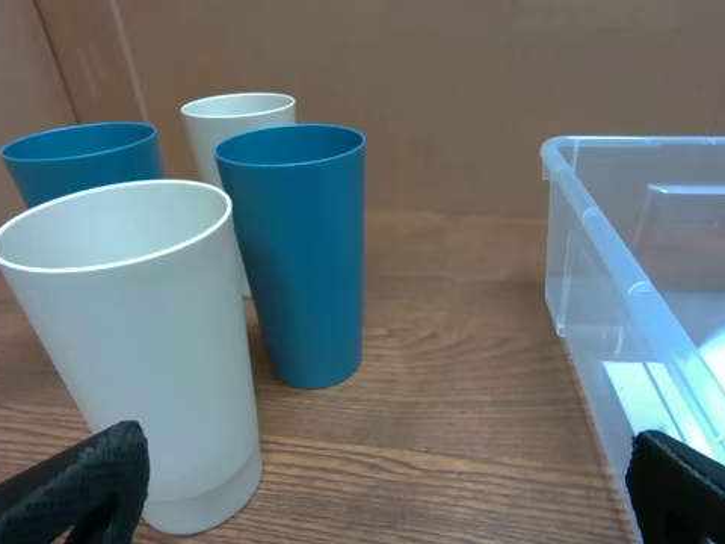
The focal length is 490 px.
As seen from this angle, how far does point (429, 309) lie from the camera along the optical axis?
0.427m

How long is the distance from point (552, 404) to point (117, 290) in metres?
0.271

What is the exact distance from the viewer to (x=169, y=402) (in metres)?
0.211

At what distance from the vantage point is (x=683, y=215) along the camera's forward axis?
386 mm

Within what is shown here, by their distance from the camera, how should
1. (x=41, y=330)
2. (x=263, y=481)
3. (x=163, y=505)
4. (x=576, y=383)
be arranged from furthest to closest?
(x=576, y=383), (x=263, y=481), (x=163, y=505), (x=41, y=330)

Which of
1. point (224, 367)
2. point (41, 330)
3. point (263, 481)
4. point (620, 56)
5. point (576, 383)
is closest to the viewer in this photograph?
point (41, 330)

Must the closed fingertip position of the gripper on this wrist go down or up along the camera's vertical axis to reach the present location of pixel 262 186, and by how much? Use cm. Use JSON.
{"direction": "up", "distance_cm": 8.0}

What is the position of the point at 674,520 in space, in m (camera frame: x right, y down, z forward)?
(0.053, 0.042, 0.079)

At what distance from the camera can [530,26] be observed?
0.491 m

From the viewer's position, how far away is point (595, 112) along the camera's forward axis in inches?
20.45

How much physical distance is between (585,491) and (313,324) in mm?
187

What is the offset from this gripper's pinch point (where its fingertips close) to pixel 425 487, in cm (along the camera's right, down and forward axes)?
(3.0, 8.8, 17.9)

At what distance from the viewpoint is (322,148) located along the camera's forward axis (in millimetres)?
332

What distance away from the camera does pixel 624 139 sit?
355mm

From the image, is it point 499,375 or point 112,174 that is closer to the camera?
point 112,174

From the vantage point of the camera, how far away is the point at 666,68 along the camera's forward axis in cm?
48.2

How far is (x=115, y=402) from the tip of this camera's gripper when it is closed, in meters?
0.155

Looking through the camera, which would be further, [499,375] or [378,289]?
[378,289]

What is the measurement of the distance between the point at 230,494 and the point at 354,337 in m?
0.128

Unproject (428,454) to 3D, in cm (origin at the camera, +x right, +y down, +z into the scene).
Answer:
(4.0, 11.0, 29.4)

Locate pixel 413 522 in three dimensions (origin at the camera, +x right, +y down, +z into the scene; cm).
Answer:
(2.7, 13.2, 25.7)

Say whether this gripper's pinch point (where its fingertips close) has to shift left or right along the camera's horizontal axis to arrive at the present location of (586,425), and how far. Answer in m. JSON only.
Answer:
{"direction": "right", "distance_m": 0.139}

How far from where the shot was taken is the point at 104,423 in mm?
216

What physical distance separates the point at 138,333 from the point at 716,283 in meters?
0.453

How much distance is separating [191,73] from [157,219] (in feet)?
1.366

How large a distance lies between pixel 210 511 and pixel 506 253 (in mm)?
371

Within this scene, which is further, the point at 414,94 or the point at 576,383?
the point at 414,94
